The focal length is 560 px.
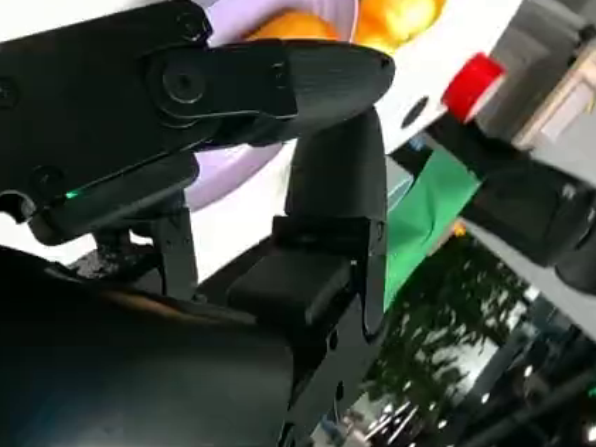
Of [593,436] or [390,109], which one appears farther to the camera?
[593,436]

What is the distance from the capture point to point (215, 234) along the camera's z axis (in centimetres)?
54.3

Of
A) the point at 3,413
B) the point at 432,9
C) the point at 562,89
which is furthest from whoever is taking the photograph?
the point at 562,89

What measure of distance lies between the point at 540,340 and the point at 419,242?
4205mm

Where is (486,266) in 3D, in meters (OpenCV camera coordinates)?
(1.513, 0.347, 4.450)

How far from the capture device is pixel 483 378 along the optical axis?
16.656ft

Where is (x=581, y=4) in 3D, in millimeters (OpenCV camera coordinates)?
(1174, -910, 2255)

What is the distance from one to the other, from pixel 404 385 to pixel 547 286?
2.453m

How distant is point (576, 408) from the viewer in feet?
15.846

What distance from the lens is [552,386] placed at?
4894mm

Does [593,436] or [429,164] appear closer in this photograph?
[429,164]

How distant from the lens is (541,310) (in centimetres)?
473.4

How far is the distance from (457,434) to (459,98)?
5.101 metres

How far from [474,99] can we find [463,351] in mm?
4330

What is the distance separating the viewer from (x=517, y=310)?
453.4 centimetres

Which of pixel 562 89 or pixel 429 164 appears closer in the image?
pixel 429 164

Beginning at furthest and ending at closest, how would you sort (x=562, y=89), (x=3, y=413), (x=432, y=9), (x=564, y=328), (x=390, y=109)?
1. (x=564, y=328)
2. (x=562, y=89)
3. (x=390, y=109)
4. (x=432, y=9)
5. (x=3, y=413)

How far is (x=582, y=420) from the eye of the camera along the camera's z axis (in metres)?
4.816

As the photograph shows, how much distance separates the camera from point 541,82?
2.245m

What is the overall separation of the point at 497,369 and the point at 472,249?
4.414 ft

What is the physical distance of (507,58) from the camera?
7.535 feet

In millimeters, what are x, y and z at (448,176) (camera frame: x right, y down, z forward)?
(349, -111, 1287)

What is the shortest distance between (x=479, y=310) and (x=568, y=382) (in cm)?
109.6
